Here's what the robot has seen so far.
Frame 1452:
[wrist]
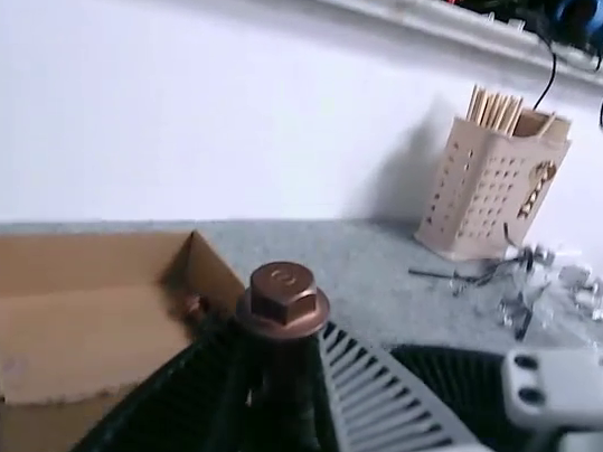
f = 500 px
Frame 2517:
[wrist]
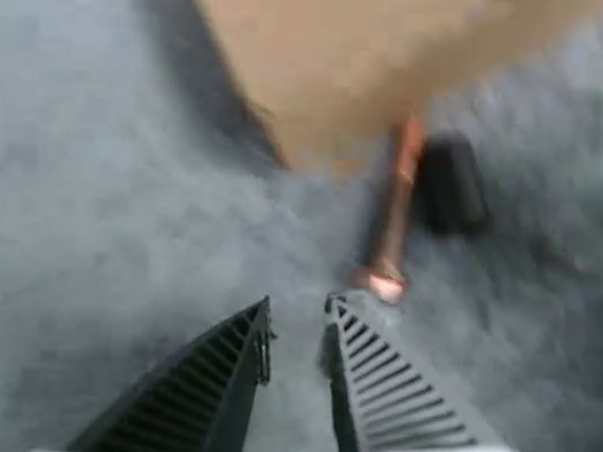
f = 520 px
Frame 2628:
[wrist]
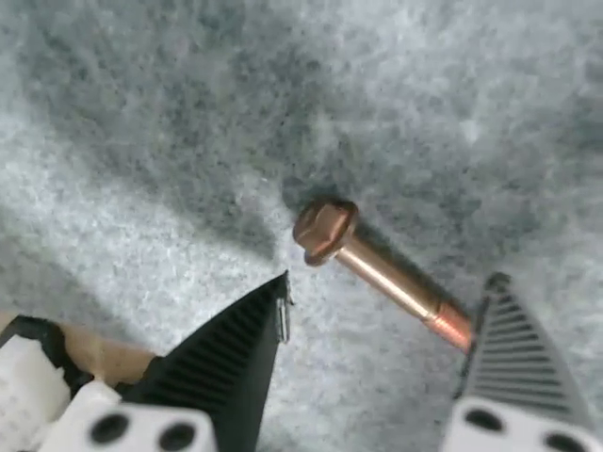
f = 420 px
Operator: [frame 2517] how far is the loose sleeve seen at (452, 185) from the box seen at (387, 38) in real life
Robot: I'd say 8.4 cm.
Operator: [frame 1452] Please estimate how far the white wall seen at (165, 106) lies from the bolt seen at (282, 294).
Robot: 38.4 cm or so.
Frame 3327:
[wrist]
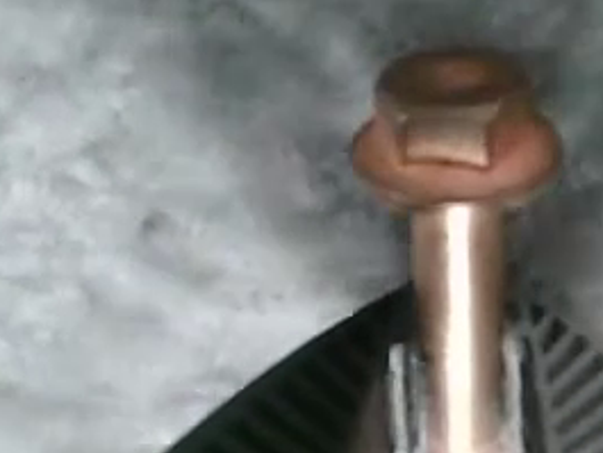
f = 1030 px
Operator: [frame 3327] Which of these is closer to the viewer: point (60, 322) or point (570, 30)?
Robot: Point (570, 30) is nearer the lens.
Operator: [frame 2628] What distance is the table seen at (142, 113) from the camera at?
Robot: It's about 11.4 cm away.
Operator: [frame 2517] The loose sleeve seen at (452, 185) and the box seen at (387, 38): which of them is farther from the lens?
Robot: The farther one is the box.
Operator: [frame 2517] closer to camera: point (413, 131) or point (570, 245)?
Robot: Point (570, 245) is in front.
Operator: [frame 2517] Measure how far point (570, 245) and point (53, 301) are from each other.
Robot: approx 20.2 cm
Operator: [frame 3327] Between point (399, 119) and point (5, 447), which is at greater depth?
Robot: Probably point (5, 447).
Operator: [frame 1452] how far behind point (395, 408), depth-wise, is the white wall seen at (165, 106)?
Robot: Around 36.9 cm deeper.
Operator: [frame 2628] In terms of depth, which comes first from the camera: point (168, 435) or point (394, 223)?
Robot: Point (168, 435) is the nearer one.
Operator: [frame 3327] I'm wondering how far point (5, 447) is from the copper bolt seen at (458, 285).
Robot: Around 7.8 cm.
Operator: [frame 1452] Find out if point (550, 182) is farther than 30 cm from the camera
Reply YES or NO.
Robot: YES
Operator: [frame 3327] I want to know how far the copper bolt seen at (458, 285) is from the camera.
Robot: It's about 10.7 cm away.
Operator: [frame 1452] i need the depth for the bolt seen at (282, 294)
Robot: Looks like 11.7 cm.
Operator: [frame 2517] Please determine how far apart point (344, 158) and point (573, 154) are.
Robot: That's roughly 8.3 cm.
